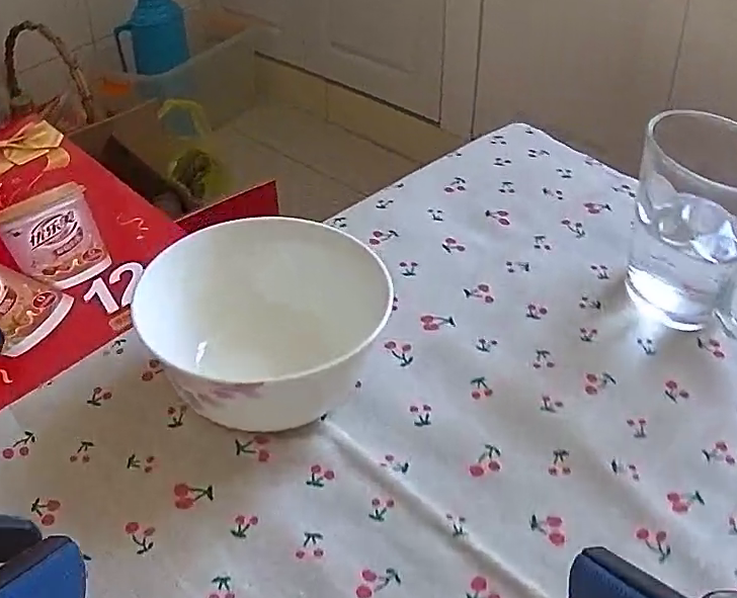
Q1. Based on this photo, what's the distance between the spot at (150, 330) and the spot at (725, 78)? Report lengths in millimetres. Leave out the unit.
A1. 998

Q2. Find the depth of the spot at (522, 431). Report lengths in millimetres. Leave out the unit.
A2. 332

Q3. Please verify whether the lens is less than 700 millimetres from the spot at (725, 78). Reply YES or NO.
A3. NO

